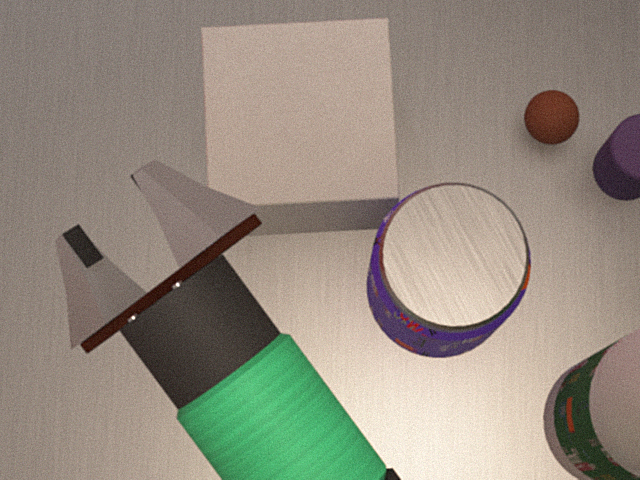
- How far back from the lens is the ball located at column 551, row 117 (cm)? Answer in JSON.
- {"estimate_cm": 85.7}
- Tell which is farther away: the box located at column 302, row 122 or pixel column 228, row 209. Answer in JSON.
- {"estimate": "box located at column 302, row 122"}
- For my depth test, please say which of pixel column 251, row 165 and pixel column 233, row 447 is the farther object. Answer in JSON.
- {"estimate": "pixel column 251, row 165"}
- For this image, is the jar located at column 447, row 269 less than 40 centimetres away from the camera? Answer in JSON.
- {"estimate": false}
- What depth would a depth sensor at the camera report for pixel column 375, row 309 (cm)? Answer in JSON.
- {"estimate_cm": 82.9}
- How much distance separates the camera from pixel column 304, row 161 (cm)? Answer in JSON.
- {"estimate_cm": 79.4}
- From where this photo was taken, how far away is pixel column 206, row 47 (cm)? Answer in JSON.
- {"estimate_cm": 80.5}
